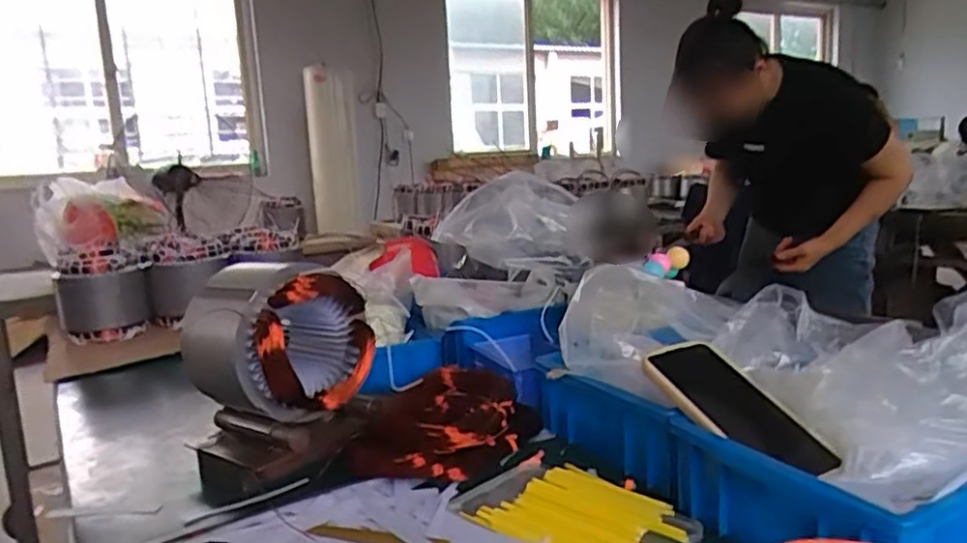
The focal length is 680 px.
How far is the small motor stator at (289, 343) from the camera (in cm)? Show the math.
Endpoints: (181, 343), (375, 343)
True size ≈ 20.0 cm
Size in pixels = 375 - 181 = 194 px
Distance from the camera = focal length * true size / size in pixels = 680 * 20.0 / 194 = 70.1 cm
